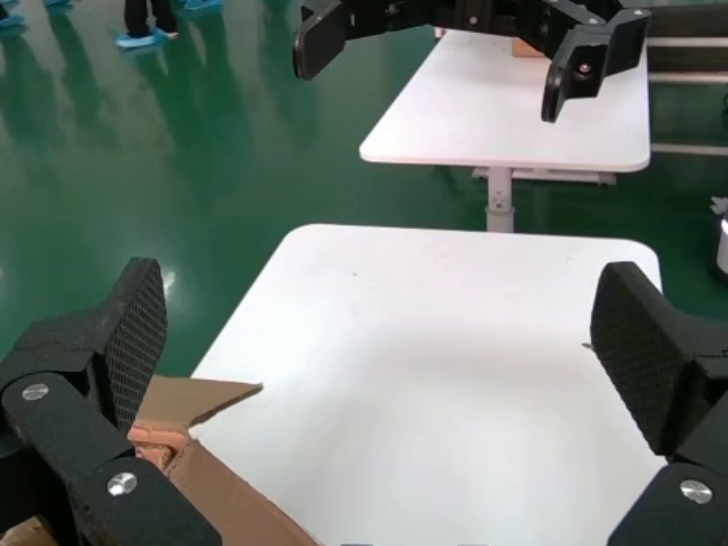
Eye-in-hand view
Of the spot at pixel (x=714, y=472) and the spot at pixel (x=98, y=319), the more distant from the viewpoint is the spot at pixel (x=98, y=319).
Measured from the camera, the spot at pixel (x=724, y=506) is 84 millimetres away.
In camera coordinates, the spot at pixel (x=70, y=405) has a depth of 102 millimetres.
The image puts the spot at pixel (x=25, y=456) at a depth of 101 millimetres.
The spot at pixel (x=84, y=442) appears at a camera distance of 94 millimetres.
